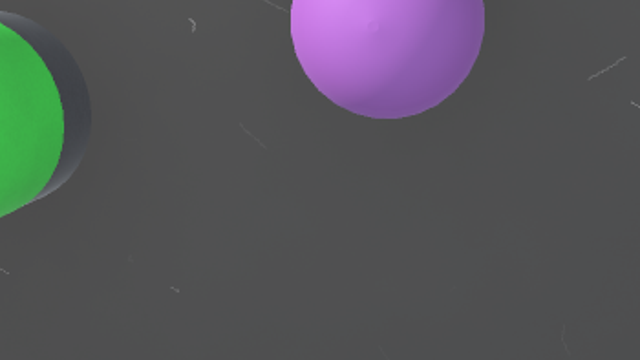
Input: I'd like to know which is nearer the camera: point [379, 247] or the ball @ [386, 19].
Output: The ball @ [386, 19].
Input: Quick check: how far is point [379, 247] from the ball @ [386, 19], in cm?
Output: 7 centimetres.
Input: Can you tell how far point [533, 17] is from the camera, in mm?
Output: 207 millimetres.
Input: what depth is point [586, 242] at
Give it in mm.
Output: 215 millimetres.
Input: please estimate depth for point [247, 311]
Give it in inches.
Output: 9 inches.
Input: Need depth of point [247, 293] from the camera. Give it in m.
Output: 0.23 metres.
